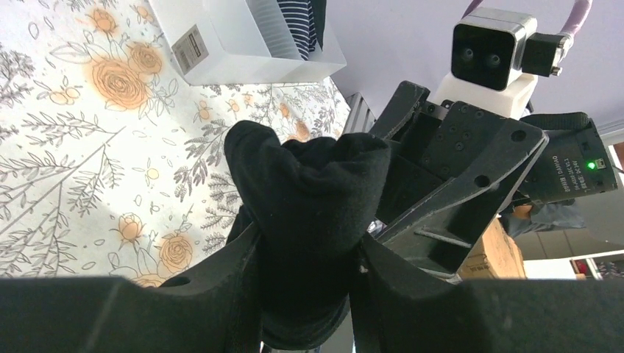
Q: Compare the depth of the surface at x=487, y=87 and the surface at x=554, y=249; which is closer to the camera? Answer in a sentence.
A: I'd say the surface at x=487, y=87.
Q: How far does the surface at x=208, y=137 sit from the surface at x=127, y=267? Answer in a sentence.
A: It's about 13.9 centimeters.
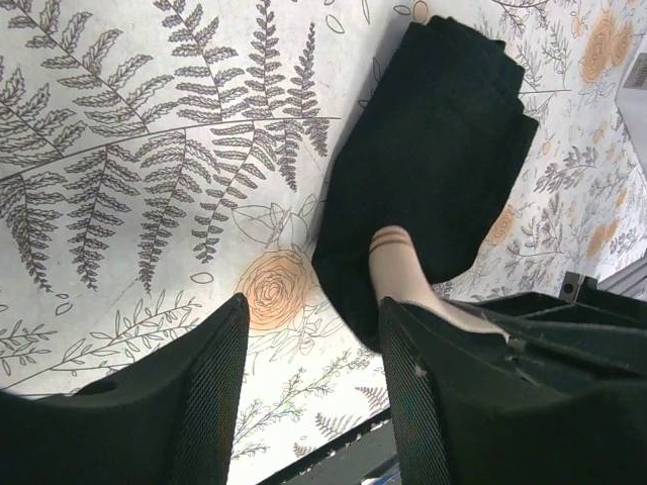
Q: Compare the depth of the surface at x=480, y=82 and the surface at x=100, y=337; which is closer to the camera? Answer in a sentence.
A: I'd say the surface at x=100, y=337.
Q: How far does the surface at x=301, y=84 sit from the surface at x=568, y=150? Answer in a sentence.
A: It's about 25.8 centimeters.
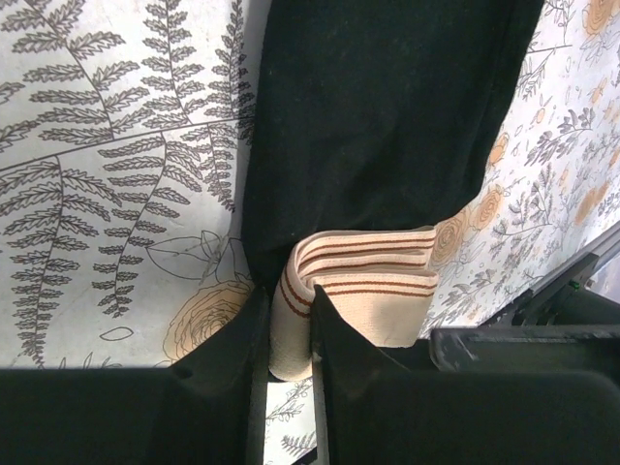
Q: Compare the depth of the surface at x=112, y=362 and the surface at x=453, y=332; which is closer to the camera? Answer in a sentence.
A: I'd say the surface at x=112, y=362.
Q: How far does the surface at x=426, y=40 sit from the surface at x=146, y=187? Answer in a sentence.
A: It's about 11.2 centimeters.
